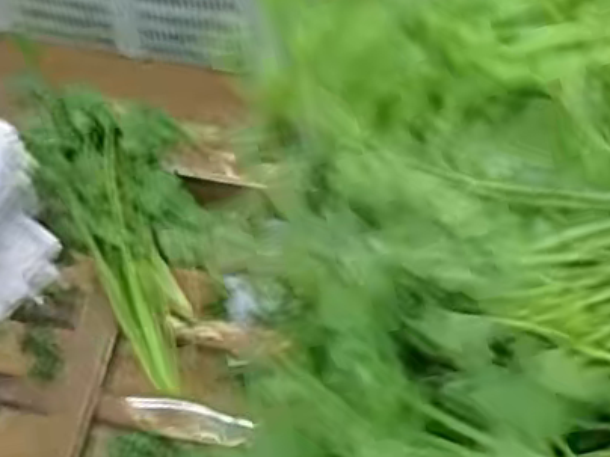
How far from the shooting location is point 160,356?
606 millimetres

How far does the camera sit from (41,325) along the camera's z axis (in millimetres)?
622

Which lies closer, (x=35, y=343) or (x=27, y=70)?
(x=35, y=343)

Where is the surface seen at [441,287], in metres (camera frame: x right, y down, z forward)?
(0.037, 0.016, 0.267)

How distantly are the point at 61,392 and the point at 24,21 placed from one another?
1.36m

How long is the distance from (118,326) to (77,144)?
12.6cm

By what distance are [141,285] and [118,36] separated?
129.9 cm

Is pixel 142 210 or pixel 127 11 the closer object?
pixel 142 210

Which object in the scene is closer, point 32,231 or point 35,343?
point 32,231

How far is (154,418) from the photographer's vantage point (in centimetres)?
58.7

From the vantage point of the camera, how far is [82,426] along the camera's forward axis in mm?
570

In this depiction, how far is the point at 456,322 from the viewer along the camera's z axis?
26.4cm

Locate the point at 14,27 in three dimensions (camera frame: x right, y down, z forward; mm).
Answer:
(-549, -379, 1820)

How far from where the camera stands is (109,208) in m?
0.63

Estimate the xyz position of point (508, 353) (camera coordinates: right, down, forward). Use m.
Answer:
(0.053, 0.033, 0.260)

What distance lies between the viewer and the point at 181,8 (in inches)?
67.84

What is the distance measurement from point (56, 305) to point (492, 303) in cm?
41.9

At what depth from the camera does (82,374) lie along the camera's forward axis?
1.904 ft

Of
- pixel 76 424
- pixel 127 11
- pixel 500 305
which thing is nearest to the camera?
pixel 500 305

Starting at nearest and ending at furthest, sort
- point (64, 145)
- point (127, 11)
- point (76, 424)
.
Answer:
point (76, 424) → point (64, 145) → point (127, 11)

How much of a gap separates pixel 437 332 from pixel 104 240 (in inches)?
14.84

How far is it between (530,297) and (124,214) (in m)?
0.41

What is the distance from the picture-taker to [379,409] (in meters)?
0.26
